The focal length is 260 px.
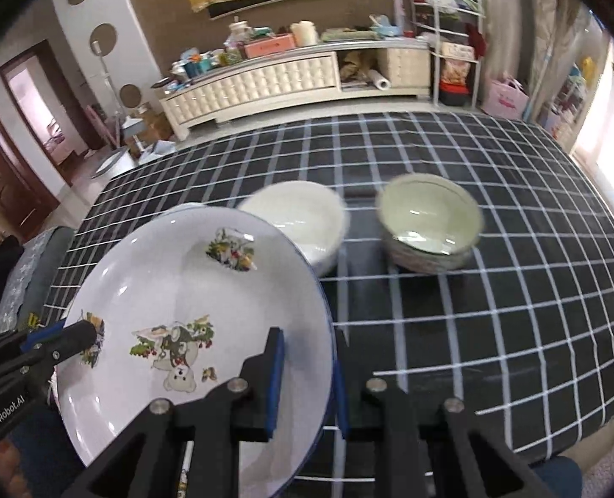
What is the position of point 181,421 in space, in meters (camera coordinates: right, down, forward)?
(-0.038, 0.051, 0.058)

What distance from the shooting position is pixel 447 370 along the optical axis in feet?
0.600

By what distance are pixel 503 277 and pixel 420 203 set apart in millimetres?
125

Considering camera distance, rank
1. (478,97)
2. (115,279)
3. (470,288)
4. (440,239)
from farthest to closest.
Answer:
(478,97), (440,239), (470,288), (115,279)

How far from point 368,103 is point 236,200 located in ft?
4.784

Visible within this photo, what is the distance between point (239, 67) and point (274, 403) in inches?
66.00

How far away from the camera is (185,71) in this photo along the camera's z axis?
4.046 feet

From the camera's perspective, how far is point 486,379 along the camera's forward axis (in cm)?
16.8

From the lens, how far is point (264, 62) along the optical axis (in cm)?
122.4

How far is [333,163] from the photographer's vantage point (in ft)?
1.223

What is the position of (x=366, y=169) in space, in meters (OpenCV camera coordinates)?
(0.085, -0.114, 0.353)

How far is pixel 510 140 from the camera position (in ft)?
1.190

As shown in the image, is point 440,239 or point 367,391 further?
point 440,239

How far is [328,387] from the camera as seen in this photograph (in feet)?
0.292

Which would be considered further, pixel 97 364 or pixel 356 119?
pixel 356 119

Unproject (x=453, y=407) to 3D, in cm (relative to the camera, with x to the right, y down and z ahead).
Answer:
(4.5, 4.7, 5.8)

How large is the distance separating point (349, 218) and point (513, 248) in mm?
209

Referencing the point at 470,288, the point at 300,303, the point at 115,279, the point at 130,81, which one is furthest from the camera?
the point at 130,81

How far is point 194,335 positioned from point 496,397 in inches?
9.81

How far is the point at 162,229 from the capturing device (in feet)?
0.506

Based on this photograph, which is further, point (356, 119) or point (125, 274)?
point (356, 119)

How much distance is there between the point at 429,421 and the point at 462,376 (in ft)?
0.539

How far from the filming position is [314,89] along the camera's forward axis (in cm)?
139.8
